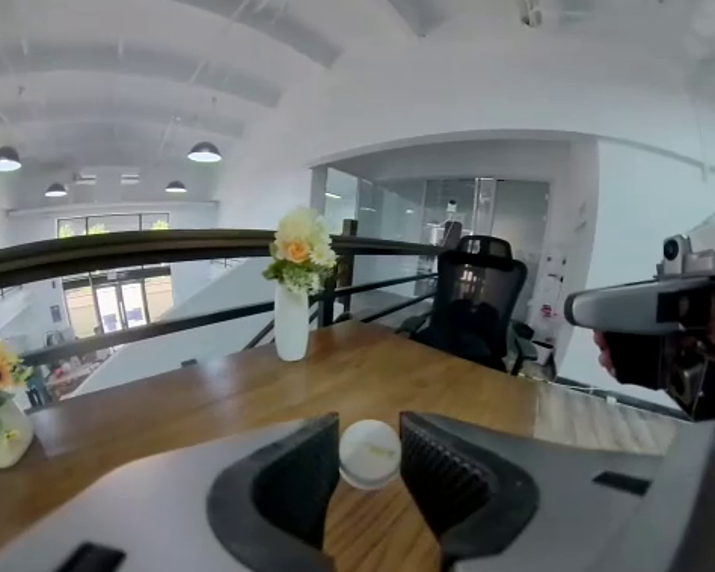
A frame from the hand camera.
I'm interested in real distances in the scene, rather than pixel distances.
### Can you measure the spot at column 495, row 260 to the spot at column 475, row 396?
0.98m

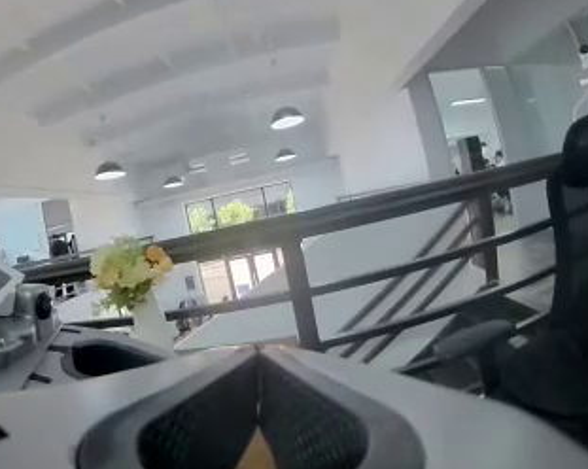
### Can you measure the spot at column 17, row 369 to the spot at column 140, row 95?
5.45m

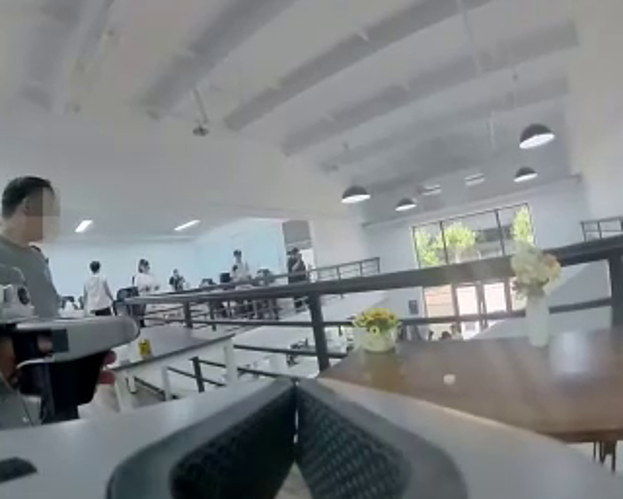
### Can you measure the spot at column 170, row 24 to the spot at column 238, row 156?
2.89m

